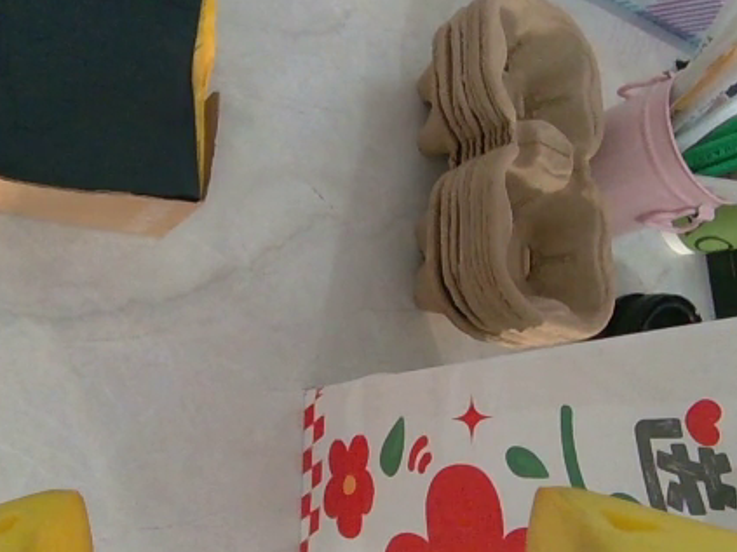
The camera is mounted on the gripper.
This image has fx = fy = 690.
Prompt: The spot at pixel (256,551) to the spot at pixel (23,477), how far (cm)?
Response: 11.9cm

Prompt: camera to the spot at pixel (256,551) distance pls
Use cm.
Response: 33.7cm

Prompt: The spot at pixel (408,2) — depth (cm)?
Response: 49.7cm

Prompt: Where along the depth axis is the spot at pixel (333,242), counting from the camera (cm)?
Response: 40.8cm

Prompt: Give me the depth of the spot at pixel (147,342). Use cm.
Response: 32.8cm

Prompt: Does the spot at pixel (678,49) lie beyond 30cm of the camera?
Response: Yes

